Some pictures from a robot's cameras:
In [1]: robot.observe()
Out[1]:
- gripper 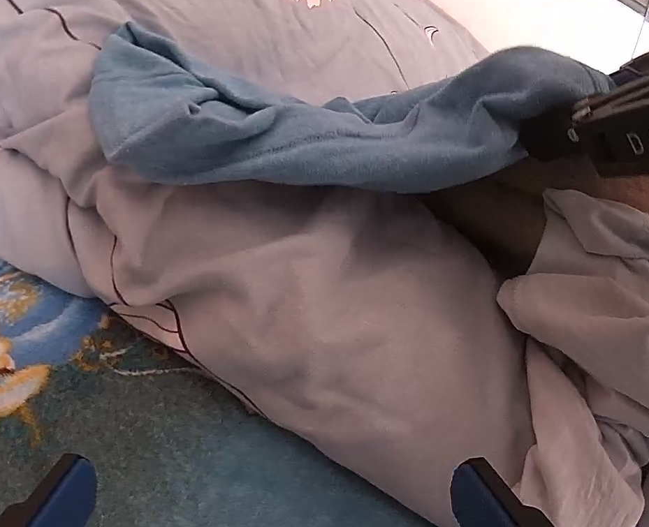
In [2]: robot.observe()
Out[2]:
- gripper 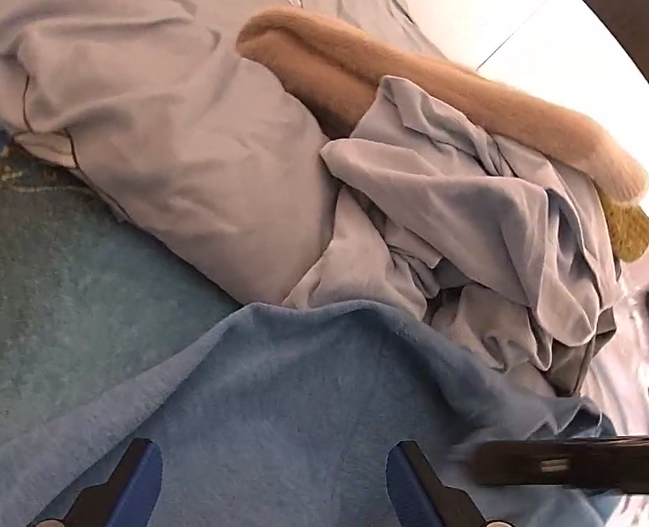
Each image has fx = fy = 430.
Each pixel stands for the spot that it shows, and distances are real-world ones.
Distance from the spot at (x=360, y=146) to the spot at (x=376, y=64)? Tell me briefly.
Around 67 mm, point to point.
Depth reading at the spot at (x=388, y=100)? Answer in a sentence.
I'd say 258 mm.
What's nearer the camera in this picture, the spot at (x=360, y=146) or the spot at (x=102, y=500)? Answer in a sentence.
The spot at (x=102, y=500) is closer to the camera.
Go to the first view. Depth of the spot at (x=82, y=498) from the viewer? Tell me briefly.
82 mm from the camera.
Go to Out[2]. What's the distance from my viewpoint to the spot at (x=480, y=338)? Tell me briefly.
About 282 mm from the camera.
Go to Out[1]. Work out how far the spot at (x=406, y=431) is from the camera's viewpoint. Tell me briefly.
Depth: 153 mm.
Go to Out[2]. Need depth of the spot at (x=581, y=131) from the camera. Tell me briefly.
Approximately 255 mm.
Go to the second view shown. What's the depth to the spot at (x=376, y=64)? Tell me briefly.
Close to 270 mm.
